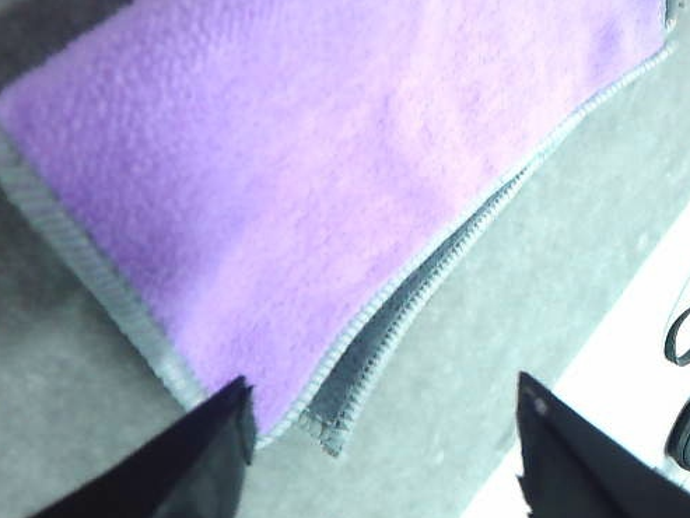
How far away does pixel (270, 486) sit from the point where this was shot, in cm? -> approximately 20.7 cm
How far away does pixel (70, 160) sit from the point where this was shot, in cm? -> approximately 11.0 cm
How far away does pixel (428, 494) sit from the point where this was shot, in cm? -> approximately 27.6 cm
